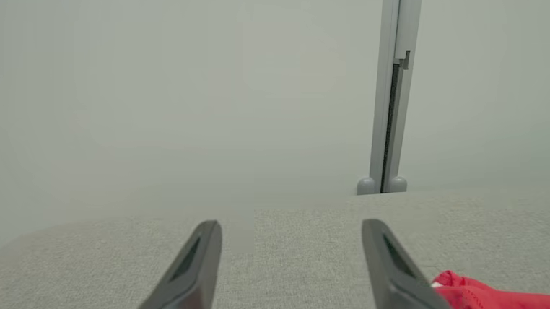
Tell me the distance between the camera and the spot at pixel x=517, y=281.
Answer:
26.9 cm.
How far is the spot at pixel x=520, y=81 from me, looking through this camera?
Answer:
71.4 cm.
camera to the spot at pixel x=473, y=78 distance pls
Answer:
71.5 cm.
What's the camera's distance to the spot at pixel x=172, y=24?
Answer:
68.3 cm.
